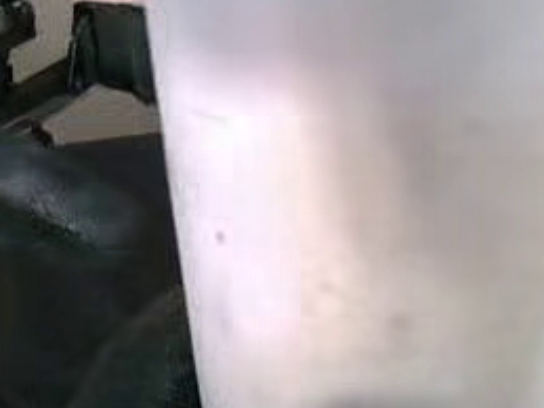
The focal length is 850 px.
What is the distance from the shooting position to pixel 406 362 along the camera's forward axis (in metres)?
0.057

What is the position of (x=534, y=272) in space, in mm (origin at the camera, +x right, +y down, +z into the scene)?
(17, 4, 55)

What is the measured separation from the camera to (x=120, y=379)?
0.240ft

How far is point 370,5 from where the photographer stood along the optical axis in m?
0.050

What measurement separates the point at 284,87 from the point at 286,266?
1.2 centimetres

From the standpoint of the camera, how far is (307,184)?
0.178 feet

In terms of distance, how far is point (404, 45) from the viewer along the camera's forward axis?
0.050m

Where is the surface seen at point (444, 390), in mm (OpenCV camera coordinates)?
(12, 13, 58)

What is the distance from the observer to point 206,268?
0.203 feet

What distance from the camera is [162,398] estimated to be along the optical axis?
2.78 inches

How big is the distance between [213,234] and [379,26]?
19 mm

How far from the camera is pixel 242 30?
0.175 ft

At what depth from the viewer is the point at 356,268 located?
55mm

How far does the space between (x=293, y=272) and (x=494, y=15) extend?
0.068 feet

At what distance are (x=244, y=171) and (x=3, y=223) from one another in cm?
13.4

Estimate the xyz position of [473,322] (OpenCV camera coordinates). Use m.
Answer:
(0.013, 0.008, 0.056)
